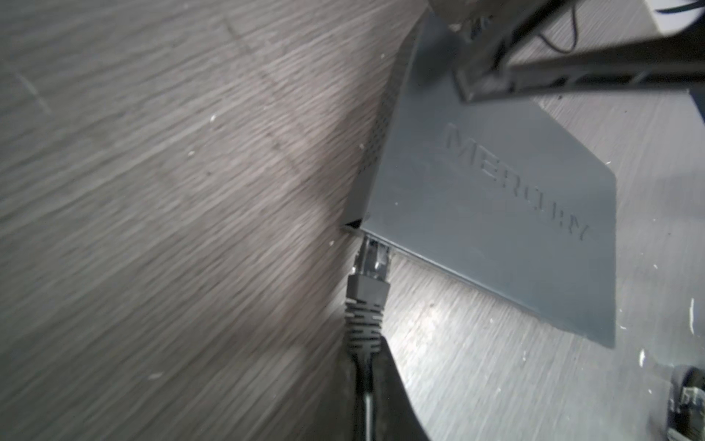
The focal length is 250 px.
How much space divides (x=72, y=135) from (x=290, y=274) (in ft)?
0.257

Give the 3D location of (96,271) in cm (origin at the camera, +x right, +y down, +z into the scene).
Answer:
(-7.8, 1.7, 7.3)

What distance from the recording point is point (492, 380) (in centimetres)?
12.7

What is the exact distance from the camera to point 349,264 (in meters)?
0.105

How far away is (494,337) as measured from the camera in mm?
133

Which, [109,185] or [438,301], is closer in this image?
[109,185]

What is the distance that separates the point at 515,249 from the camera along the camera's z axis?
117 mm

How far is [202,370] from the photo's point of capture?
0.079 m

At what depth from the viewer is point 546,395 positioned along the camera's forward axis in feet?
0.465

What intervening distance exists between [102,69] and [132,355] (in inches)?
3.37

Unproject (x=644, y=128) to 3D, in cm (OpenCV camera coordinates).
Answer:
(30.2, -8.1, 26.1)

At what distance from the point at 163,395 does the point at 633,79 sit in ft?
0.543

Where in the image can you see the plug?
(372, 260)

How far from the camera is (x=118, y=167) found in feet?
0.258

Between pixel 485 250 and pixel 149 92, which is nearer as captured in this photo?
pixel 149 92

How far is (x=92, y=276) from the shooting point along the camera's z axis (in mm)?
72

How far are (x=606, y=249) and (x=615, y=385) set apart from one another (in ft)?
0.322

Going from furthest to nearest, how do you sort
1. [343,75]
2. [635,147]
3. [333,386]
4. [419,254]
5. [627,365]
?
[635,147]
[627,365]
[343,75]
[419,254]
[333,386]
